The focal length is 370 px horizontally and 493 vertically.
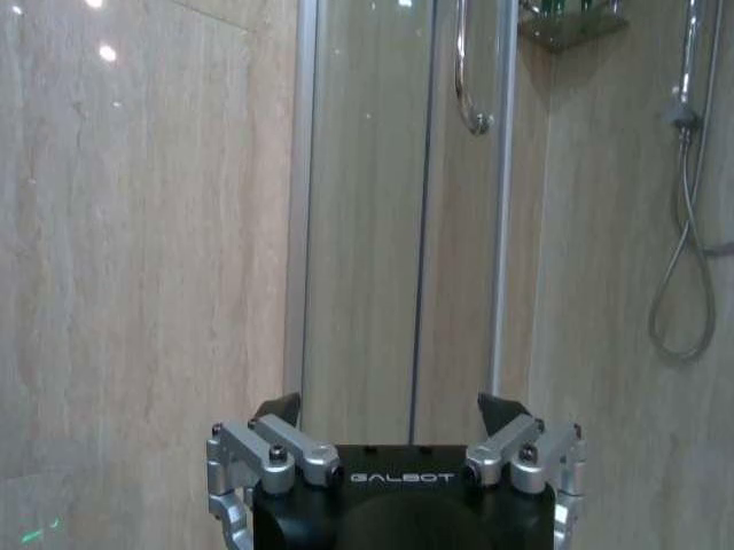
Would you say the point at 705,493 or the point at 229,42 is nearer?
the point at 229,42

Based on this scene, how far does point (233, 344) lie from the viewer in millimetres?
755

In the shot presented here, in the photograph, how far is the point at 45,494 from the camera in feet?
2.043

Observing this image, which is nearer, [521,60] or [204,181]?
[204,181]

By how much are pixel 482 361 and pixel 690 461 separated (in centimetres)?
84.5

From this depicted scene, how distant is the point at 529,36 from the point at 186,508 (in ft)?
4.366

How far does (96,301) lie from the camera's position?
633 millimetres

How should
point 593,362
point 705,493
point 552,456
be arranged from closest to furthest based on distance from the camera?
1. point 552,456
2. point 705,493
3. point 593,362

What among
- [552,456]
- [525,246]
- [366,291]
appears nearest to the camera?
[552,456]

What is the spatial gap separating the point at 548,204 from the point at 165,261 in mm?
1137

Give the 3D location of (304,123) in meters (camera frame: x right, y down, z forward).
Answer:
(-0.138, -0.245, 0.775)

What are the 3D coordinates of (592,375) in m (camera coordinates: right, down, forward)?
(0.664, 0.217, 1.103)

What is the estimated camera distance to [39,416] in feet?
1.998

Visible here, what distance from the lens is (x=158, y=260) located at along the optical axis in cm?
67.4

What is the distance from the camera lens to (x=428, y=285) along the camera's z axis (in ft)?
1.565

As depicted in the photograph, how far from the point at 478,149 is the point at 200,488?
0.710 meters

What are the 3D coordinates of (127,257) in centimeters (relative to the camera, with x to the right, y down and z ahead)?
(-42.8, -2.9, 65.0)

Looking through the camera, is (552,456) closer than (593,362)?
Yes

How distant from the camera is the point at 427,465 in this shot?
13.8 cm

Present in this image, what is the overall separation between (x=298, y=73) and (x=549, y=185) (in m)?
0.887

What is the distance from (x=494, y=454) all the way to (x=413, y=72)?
0.447m

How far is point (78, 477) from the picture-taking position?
64.3 centimetres

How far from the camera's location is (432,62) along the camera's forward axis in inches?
18.34
